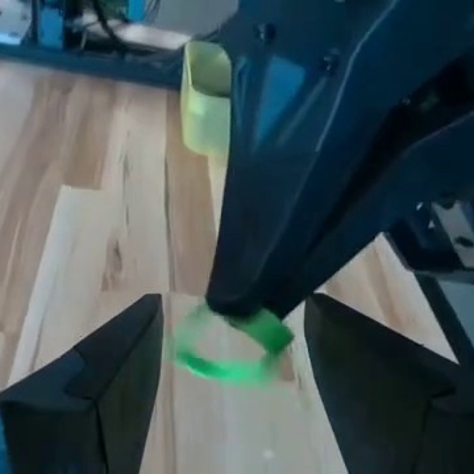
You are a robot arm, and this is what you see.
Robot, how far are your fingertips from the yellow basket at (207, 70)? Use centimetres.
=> 42.2 cm.
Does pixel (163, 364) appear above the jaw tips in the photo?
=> No.
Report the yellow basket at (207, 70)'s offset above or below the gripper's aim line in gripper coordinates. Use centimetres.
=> Up by 7.2 cm.
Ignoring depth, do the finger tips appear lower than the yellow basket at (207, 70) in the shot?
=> Yes.
